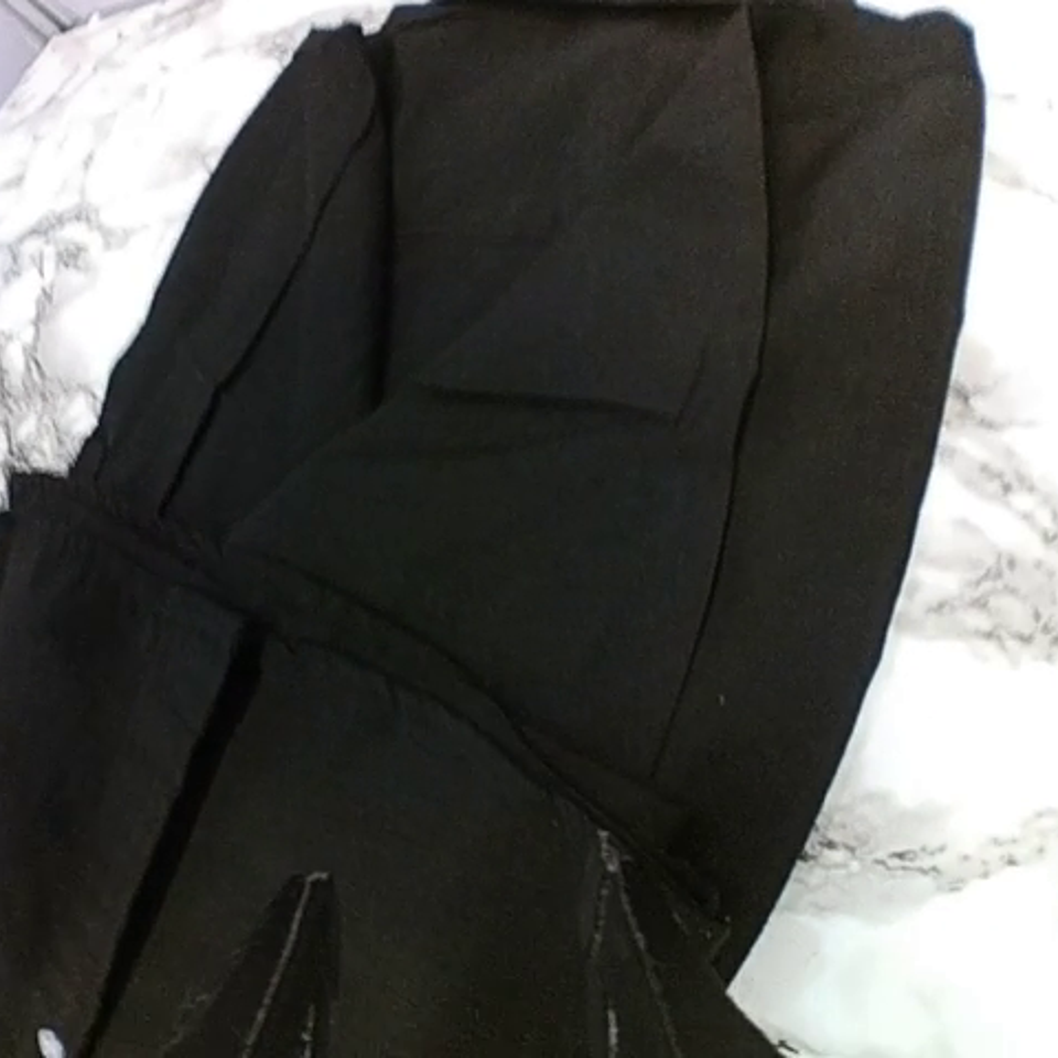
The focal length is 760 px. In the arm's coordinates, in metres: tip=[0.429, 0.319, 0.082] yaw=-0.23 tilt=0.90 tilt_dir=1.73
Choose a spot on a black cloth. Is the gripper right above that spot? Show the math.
Black cloth: pixel (411, 682)
Where the gripper would land: (561, 867)
Gap right in the picture ≈ -0.032 m
Gap up in the picture ≈ 0.041 m
Picture right, in the arm's axes = (cos(yaw), sin(yaw)) = (cos(-0.23), sin(-0.23)) = (0.974, -0.228)
Picture up, in the arm's axes = (-sin(yaw), cos(yaw)) = (0.228, 0.974)
Move = gap right · picture right + gap up · picture up = -0.032 · (0.974, -0.228) + 0.041 · (0.228, 0.974) = (-0.022, 0.047) m
Goal = tip + move = (0.429, 0.319) + (-0.022, 0.047) = (0.407, 0.366) m
Distance to move = √((-0.022)² + 0.047²) = 0.052 m
Lined up (within 0.02 m)? 0.052 ≥ 0.02, so no
